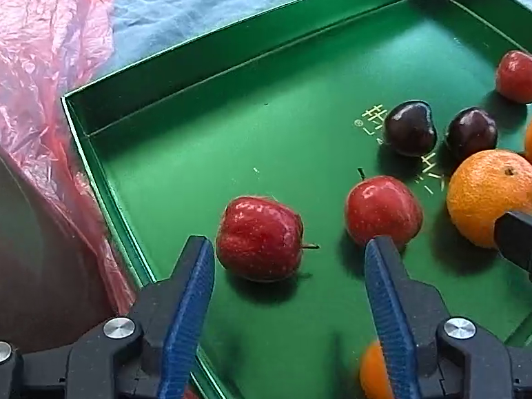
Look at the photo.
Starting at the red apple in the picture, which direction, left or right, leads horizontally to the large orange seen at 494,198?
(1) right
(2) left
(1)

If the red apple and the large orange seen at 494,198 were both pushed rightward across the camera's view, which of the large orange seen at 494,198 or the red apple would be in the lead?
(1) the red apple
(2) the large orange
(2)

